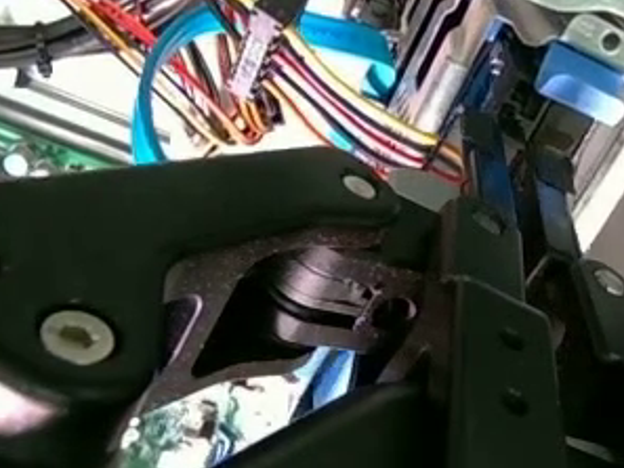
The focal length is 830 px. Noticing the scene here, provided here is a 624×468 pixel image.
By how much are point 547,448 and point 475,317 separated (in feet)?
0.06

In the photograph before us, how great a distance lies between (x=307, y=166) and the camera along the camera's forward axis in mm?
109

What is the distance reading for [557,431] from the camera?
79 millimetres

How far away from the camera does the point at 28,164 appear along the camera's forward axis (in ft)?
1.04

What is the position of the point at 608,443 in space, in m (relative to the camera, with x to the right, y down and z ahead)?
(0.035, 0.025, 0.094)

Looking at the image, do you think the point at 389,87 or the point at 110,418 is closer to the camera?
the point at 110,418

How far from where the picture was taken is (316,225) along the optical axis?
0.10 m

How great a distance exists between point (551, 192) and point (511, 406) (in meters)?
0.07

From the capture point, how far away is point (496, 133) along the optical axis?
15.4 cm

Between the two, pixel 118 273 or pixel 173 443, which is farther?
pixel 173 443

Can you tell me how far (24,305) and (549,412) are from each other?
49 mm

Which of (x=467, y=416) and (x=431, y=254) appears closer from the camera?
(x=467, y=416)

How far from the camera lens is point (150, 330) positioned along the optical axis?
0.08 metres

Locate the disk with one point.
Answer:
(578, 78)

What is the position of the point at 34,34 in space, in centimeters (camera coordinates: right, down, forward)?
(-7.9, -5.8, 25.7)

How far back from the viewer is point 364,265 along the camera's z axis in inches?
4.25

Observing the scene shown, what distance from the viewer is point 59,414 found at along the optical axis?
0.07 meters
